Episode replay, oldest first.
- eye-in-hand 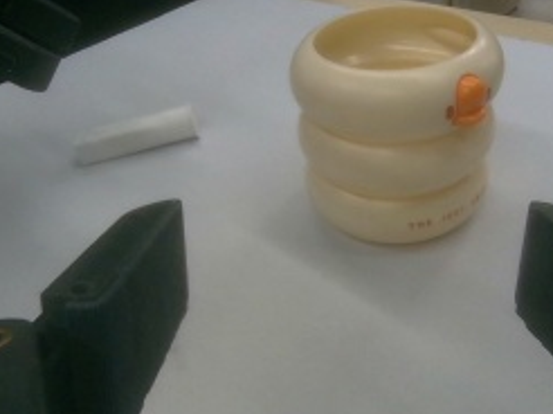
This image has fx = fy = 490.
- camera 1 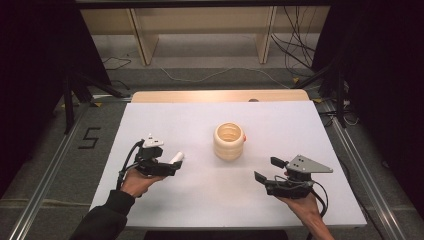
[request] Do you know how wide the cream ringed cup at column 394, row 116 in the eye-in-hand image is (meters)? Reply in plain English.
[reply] Best guess: 0.093 metres.
